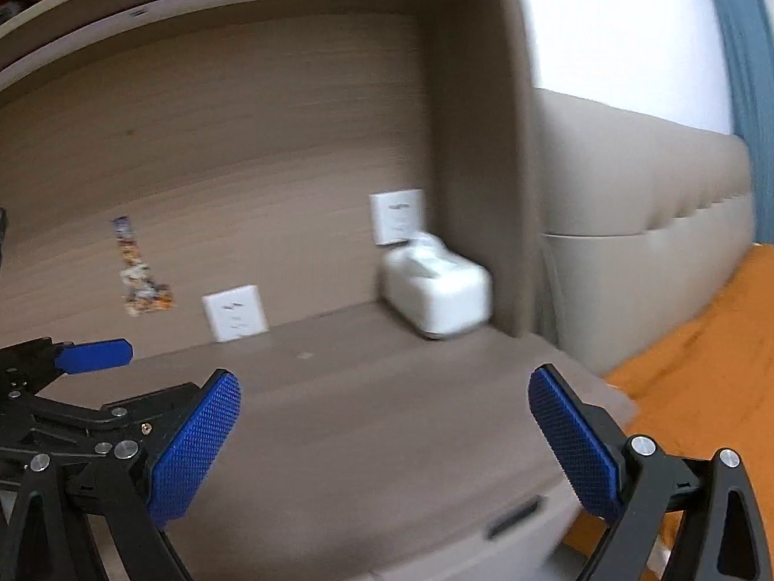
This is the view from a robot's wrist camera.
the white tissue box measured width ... 12.3 cm
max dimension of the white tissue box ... 18.3 cm
